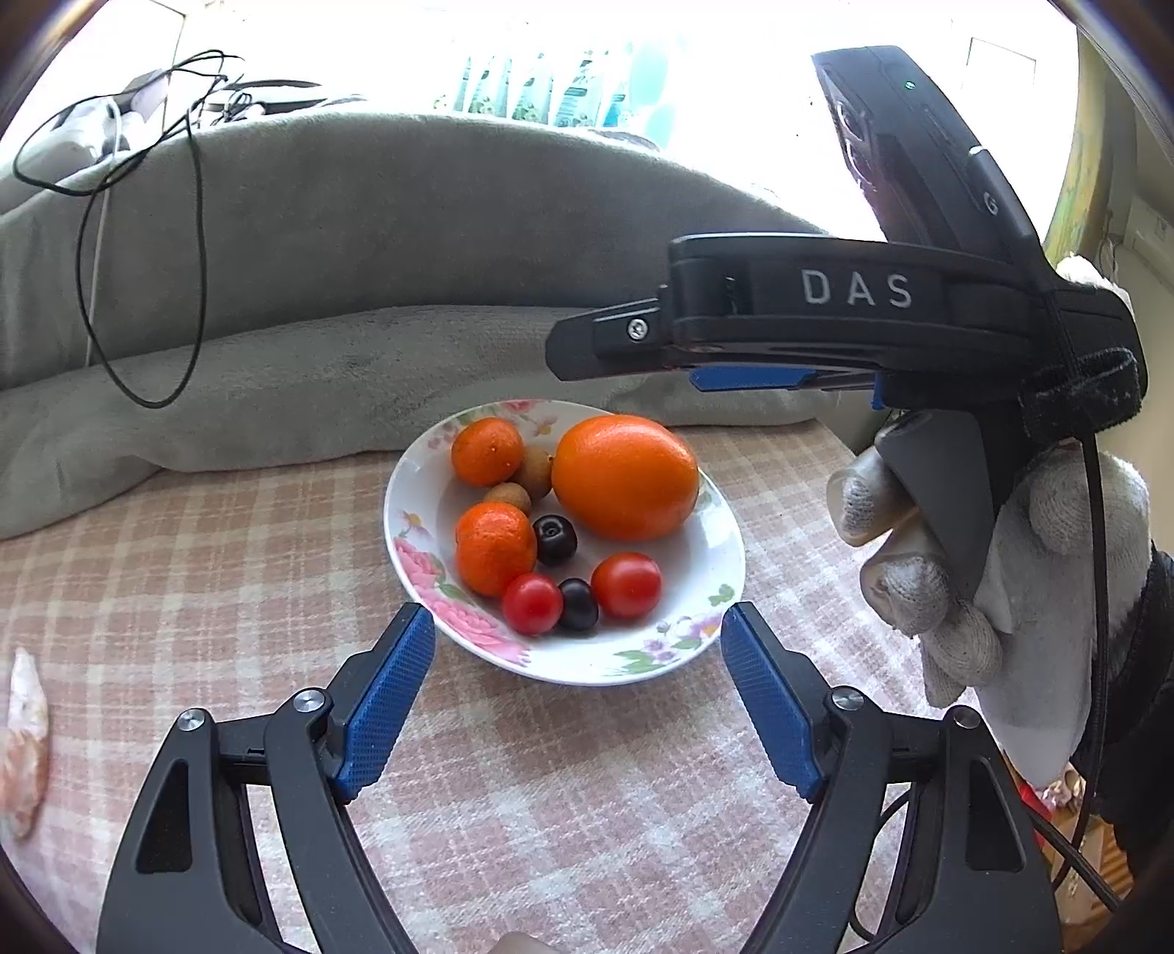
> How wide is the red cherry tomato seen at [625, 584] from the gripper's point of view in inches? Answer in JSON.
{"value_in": 1.2}
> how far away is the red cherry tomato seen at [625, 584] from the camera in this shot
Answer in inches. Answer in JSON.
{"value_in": 7.7}
